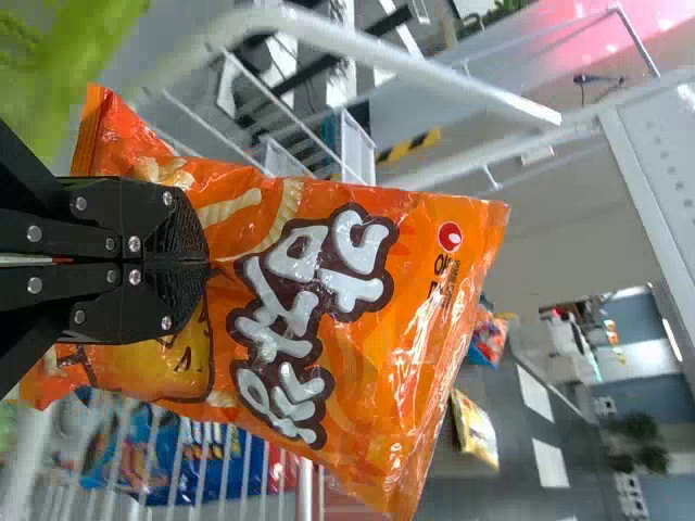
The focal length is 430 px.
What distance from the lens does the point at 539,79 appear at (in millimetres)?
1766

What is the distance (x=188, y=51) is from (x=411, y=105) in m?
1.97

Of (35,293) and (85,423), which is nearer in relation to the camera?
(35,293)

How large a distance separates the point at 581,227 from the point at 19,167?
1.68 meters

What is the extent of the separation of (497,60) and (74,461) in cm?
206.4

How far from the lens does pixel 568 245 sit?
1.62 metres

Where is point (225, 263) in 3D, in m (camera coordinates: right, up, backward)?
(-0.049, -0.002, -0.166)

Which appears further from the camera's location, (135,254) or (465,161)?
(465,161)

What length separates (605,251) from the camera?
1642mm

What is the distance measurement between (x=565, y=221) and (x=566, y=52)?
75.1 centimetres

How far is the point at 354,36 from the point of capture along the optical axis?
33.1cm

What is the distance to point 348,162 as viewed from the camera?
1.84 metres

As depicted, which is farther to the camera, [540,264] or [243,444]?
[540,264]

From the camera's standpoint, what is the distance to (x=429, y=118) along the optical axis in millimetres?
2067

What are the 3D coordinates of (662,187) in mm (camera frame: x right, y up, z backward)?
(249, 57, -340)

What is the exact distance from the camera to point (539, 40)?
5.886 feet

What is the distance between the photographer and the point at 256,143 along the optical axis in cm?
212.9

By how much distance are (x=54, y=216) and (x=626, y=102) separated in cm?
44.8

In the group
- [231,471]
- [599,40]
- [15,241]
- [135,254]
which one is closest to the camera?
[15,241]

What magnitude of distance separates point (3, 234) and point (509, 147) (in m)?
0.43

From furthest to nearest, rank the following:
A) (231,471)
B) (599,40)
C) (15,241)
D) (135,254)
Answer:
(599,40) > (231,471) > (135,254) > (15,241)

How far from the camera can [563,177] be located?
151.6 cm

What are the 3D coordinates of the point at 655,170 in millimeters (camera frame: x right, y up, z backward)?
(249, 72, -348)
